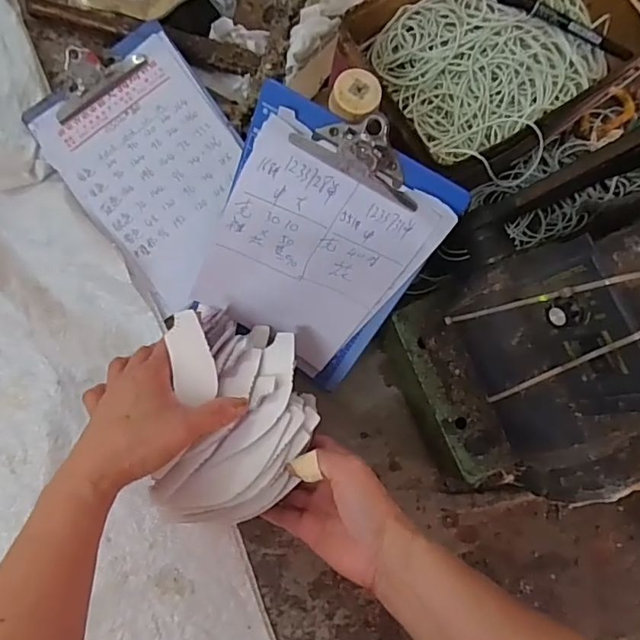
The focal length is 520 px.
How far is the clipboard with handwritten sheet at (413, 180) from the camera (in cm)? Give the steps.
Edges: (458, 185), (316, 384)
True span ≈ 18.1 cm
Span in pixels = sqrt((458 - 316)^2 + (384 - 185)^2) = 244 px
Distance from the camera = focal length * true span / span in pixels = 520 * 18.1 / 244 = 38.6 cm
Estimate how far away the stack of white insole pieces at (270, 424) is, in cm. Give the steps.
Edges: (221, 309), (221, 522)
True span ≈ 16.3 cm
Span in pixels = 522 - 309 = 213 px
Distance from the camera = focal length * true span / span in pixels = 520 * 16.3 / 213 = 39.8 cm
